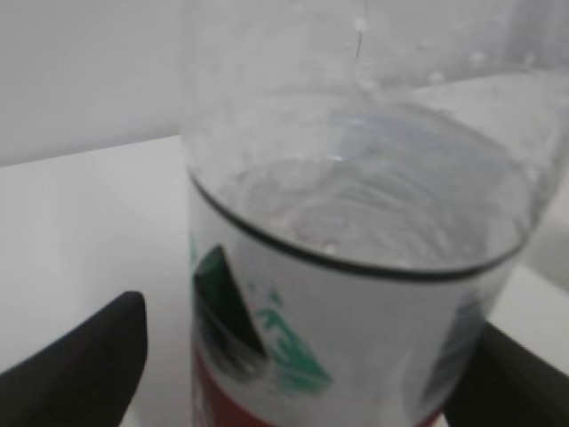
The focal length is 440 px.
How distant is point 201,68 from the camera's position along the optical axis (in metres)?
0.341

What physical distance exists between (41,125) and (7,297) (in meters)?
0.142

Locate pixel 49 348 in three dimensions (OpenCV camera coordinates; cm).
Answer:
(-4.7, 3.0, 8.8)

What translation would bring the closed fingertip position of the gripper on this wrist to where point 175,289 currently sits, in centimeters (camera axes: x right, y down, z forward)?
(-5.5, 1.2, 9.0)

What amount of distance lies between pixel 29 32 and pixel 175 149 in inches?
4.55

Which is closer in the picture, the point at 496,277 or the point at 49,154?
the point at 496,277

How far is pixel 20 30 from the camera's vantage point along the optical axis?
0.865ft

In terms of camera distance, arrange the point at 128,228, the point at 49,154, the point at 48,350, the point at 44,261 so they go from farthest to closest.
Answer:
the point at 49,154 > the point at 128,228 > the point at 44,261 > the point at 48,350

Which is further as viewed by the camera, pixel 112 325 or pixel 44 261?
pixel 44 261

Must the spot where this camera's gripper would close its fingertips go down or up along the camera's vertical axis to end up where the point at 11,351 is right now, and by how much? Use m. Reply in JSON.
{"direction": "down", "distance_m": 0.029}

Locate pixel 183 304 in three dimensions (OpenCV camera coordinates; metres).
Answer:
(-0.047, 0.049, 0.203)

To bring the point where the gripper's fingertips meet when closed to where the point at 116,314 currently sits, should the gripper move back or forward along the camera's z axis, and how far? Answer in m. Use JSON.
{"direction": "back", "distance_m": 0.019}

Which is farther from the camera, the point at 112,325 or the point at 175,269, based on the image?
the point at 175,269

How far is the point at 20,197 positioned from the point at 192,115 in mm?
138

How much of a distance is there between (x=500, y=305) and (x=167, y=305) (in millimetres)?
163

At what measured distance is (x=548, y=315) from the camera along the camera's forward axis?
0.716 feet

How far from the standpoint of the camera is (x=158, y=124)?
0.346m

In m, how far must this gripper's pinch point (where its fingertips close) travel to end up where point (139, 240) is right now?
0.144

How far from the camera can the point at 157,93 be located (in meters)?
0.333

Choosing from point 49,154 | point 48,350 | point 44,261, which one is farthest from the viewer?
point 49,154

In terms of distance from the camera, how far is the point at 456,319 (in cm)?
10.5

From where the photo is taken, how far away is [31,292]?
0.202 metres

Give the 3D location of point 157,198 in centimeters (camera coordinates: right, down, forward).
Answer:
(-8.0, 0.0, 27.5)

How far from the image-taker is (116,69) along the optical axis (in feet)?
1.006

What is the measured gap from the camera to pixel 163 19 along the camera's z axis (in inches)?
12.12

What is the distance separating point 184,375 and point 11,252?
119mm

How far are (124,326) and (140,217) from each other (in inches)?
6.38
